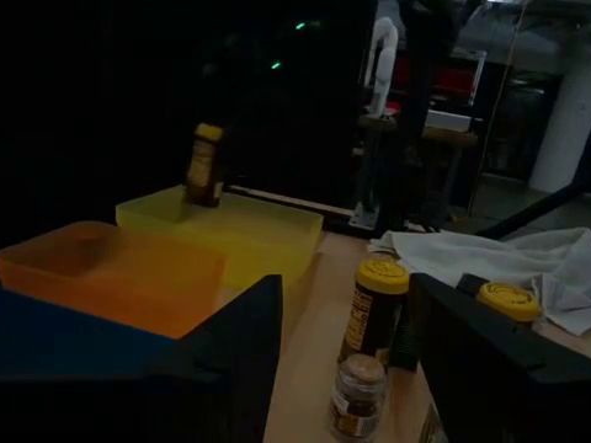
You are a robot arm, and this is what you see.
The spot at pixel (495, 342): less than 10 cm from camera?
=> Yes
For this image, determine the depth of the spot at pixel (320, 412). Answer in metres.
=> It's about 0.340 m away.
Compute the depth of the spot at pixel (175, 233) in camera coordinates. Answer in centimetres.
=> 53.3 cm or so.
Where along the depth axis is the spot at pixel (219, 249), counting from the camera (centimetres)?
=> 52.6 cm, roughly.
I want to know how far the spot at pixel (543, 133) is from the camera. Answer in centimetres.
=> It's roughly 411.1 cm from the lens.
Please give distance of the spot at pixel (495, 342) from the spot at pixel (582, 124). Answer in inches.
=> ~196.8 in
